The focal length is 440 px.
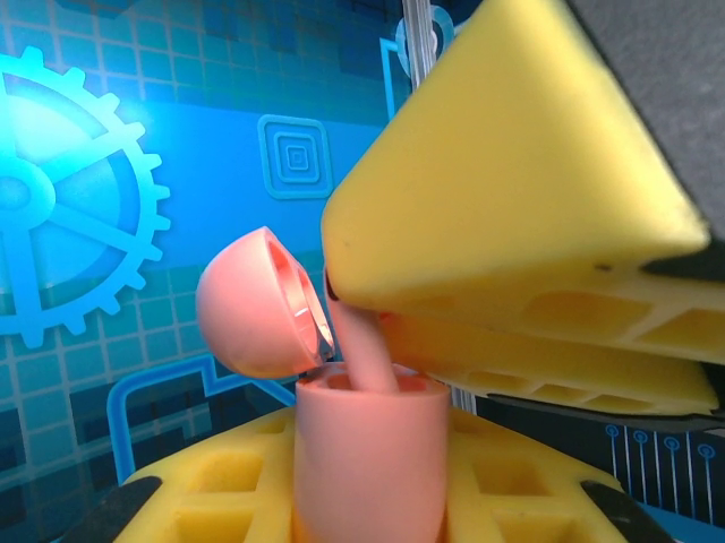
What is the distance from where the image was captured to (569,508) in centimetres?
5.3

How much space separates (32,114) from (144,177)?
0.11 m

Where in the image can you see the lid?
(255, 303)

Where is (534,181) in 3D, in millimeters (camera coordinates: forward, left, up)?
(37, -14, 7)

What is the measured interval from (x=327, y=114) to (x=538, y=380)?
0.65m

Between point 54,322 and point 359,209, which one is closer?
point 359,209

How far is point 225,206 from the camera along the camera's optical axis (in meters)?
0.55

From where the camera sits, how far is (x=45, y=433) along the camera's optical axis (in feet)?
1.36

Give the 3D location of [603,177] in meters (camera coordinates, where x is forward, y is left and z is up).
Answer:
(0.033, -0.018, 0.007)

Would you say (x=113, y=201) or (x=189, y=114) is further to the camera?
(x=189, y=114)

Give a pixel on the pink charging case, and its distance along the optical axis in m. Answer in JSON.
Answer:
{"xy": [368, 447], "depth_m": 0.050}

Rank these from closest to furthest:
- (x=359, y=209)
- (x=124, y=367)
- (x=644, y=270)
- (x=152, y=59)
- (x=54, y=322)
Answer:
(x=644, y=270) < (x=359, y=209) < (x=54, y=322) < (x=124, y=367) < (x=152, y=59)

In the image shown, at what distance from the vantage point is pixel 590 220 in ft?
0.11

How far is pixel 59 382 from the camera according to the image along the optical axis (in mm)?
425

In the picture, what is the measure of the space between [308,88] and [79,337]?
1.443 ft

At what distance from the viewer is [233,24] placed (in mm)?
568

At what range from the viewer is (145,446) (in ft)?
1.55

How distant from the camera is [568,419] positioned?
0.68 meters

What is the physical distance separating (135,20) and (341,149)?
30.6cm
